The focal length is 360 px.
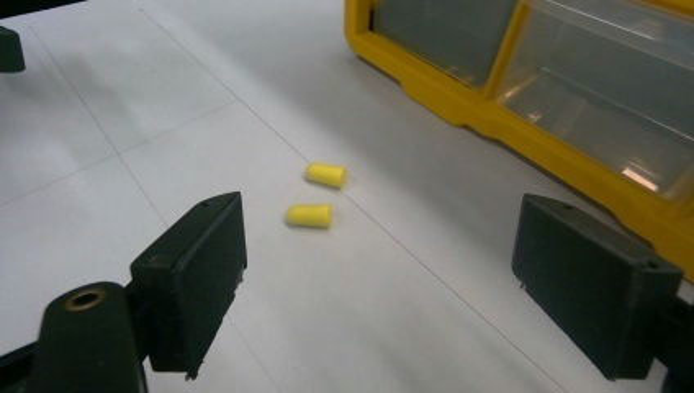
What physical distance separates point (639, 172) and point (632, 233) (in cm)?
3.5

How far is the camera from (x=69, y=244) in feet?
0.631

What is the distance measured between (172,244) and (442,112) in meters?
0.225

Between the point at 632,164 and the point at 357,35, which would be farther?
the point at 357,35

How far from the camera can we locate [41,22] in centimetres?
33.2

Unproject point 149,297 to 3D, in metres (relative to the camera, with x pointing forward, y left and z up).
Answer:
(0.064, 0.036, -0.018)

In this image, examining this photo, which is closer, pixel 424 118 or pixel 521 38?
pixel 521 38

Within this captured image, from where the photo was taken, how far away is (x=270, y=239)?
197mm

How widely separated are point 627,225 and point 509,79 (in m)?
0.106

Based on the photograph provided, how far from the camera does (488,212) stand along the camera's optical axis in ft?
0.691

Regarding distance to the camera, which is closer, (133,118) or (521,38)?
(521,38)

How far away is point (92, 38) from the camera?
1.048ft

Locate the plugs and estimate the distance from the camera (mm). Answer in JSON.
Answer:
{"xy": [308, 215], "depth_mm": 195}

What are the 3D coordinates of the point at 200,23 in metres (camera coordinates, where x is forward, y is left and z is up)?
(0.341, 0.140, 0.168)

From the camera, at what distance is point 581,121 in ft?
0.655

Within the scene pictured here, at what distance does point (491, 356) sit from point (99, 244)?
0.687 feet

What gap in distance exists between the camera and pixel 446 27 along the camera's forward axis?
0.237m

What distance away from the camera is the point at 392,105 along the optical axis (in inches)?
10.65
